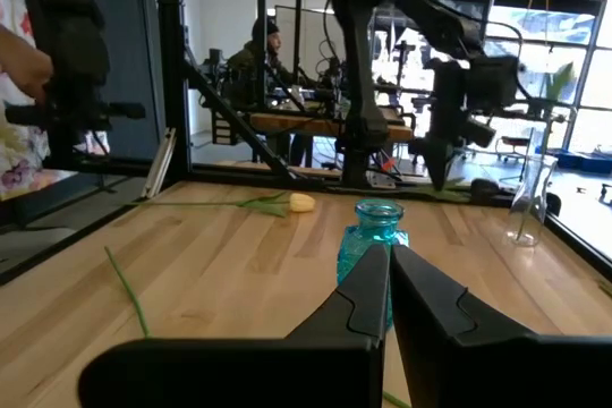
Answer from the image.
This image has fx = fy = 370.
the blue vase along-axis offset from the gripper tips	21 centimetres
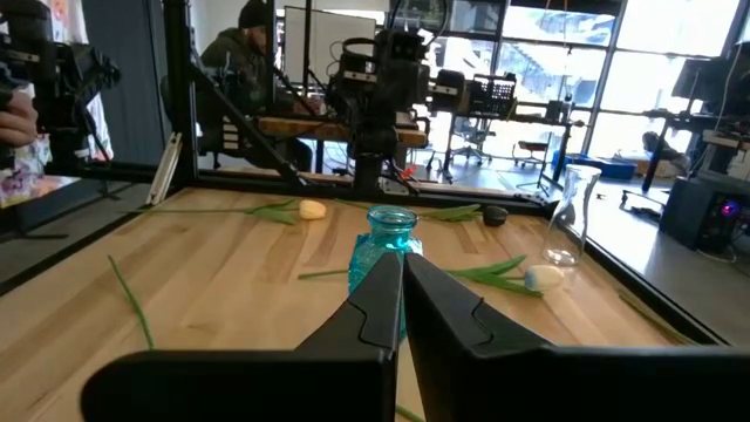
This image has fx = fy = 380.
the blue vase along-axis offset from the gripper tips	21 centimetres
